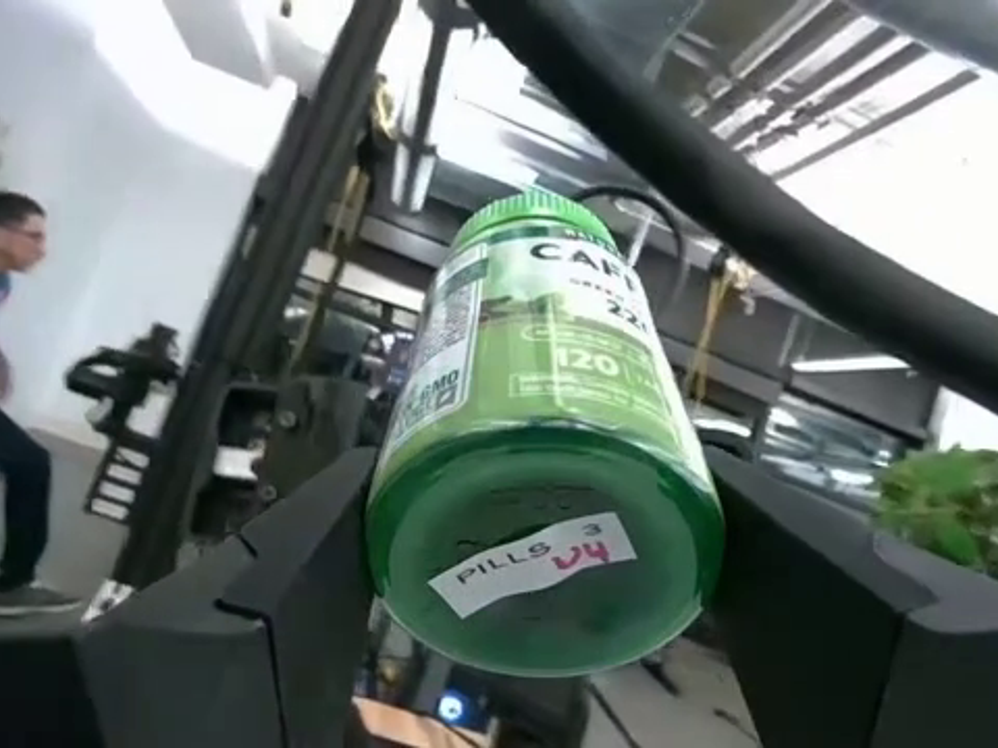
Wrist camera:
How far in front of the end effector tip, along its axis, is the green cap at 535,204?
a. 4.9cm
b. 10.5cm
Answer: a.
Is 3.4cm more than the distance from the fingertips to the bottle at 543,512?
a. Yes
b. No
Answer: a.
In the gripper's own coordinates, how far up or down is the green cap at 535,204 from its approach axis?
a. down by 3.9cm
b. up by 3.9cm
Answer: b.
